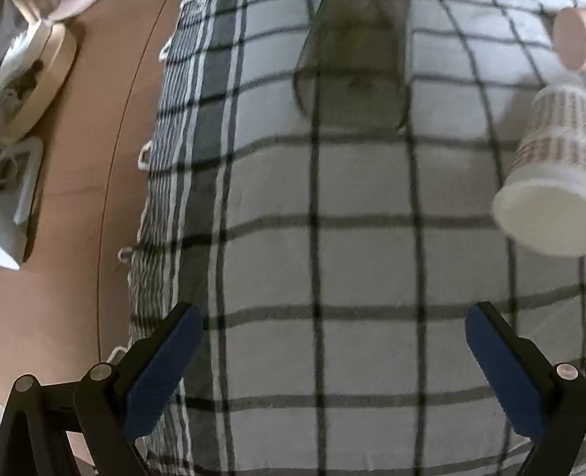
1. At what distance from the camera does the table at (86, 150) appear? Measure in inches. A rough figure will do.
approximately 10 inches
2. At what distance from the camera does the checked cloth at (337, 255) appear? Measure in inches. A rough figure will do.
approximately 7 inches
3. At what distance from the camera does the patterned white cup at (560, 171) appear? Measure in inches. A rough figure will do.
approximately 4 inches
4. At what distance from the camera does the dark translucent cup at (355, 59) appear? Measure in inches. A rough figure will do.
approximately 8 inches
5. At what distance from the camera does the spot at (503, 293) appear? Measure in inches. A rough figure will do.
approximately 6 inches
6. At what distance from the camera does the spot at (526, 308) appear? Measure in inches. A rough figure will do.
approximately 6 inches
